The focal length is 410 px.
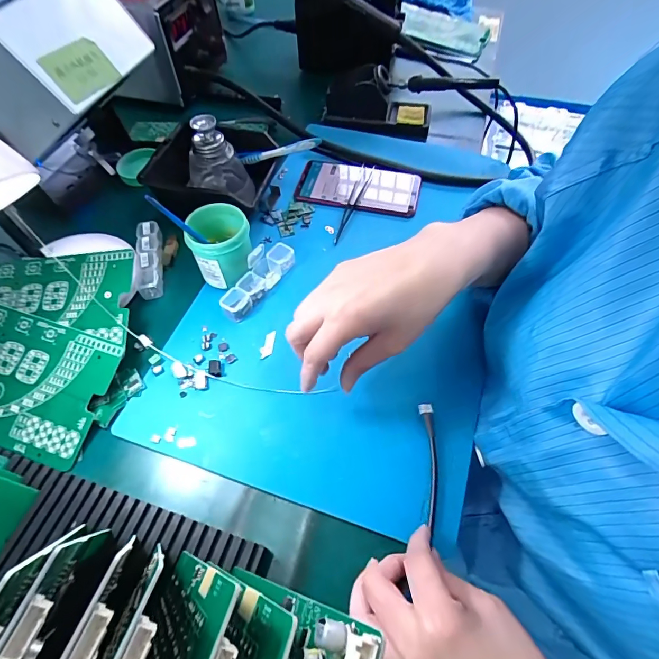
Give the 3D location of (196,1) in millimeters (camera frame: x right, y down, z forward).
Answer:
(-203, -499, 618)

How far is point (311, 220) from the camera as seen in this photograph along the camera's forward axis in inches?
19.18

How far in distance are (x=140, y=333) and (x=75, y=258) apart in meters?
0.097

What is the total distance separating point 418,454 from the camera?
33.7 cm

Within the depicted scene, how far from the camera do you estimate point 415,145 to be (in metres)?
0.584

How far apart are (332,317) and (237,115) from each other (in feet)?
1.621

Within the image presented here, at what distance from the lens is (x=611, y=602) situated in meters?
0.218

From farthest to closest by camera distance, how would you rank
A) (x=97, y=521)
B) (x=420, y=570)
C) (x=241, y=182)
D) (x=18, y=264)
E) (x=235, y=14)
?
(x=235, y=14) > (x=241, y=182) > (x=18, y=264) > (x=97, y=521) > (x=420, y=570)

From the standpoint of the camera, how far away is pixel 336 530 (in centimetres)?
30.9

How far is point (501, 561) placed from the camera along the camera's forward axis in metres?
0.412

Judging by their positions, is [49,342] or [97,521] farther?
[49,342]

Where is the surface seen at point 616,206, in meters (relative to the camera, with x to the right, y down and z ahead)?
(0.170, -0.073, 0.241)

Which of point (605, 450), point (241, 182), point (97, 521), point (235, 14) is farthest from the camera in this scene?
point (235, 14)

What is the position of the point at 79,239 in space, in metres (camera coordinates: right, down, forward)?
(-0.283, -0.102, 0.459)

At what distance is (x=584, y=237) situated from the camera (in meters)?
0.260

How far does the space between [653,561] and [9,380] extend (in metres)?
0.477

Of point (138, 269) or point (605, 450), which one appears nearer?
point (605, 450)

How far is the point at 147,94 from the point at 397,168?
0.401m

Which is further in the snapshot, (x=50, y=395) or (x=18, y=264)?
(x=18, y=264)

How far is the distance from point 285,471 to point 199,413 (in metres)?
0.093

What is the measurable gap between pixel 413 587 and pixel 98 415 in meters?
0.291

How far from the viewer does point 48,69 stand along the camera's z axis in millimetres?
356

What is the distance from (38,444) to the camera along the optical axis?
1.133 ft
